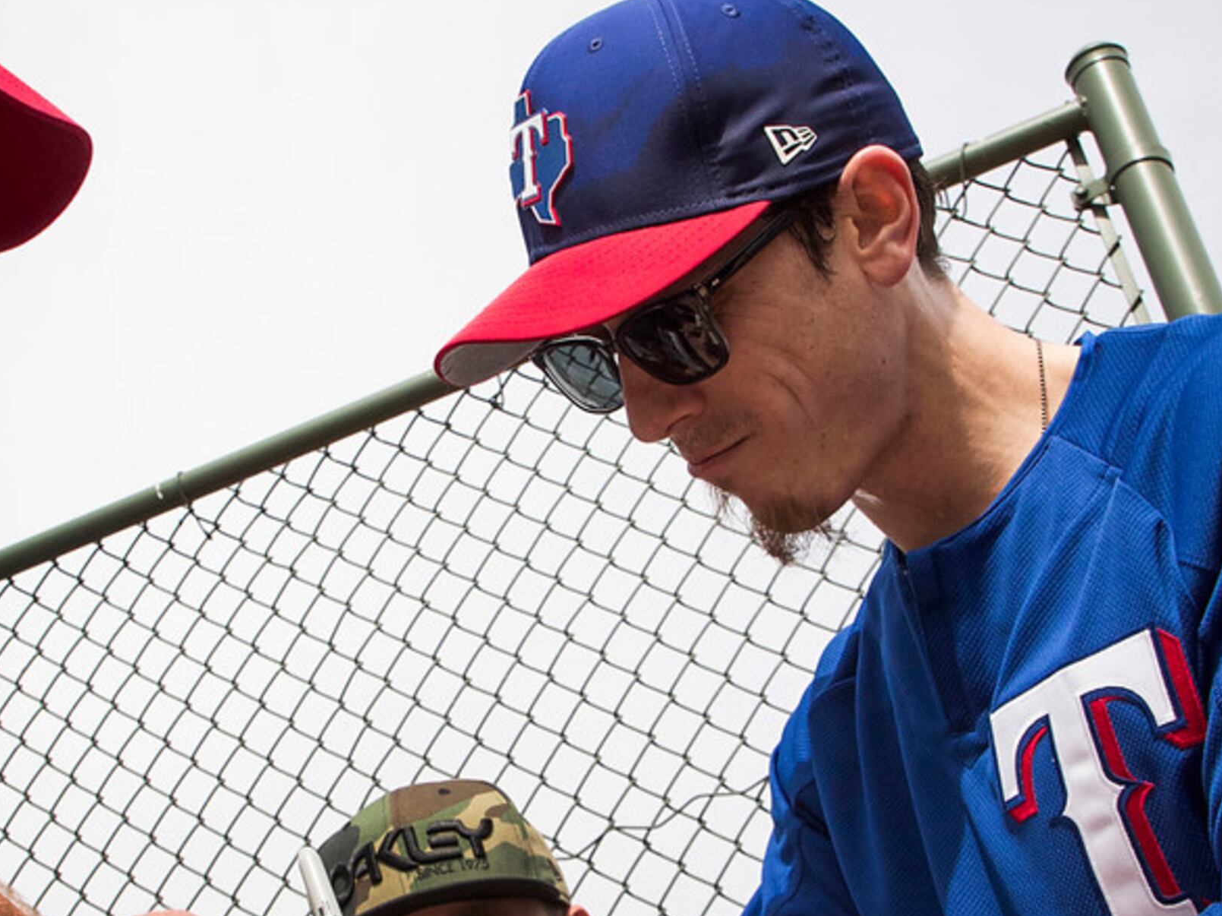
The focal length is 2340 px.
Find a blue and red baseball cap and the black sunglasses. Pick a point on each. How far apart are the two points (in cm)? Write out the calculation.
Blue and red baseball cap: pixel (667, 149), depth: about 96.4 cm
Black sunglasses: pixel (652, 339), depth: about 96.7 cm
Offset across the image: about 7.8 cm
Depth offset = 96.7 - 96.4 = 0.3 cm
Straight-line distance = sqrt(offset across the image^2 + depth offset^2) = sqrt(7.8^2 + 0.3^2) = 7.8 cm
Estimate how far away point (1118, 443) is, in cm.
90.6
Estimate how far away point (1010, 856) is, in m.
0.898
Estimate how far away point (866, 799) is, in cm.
99.3
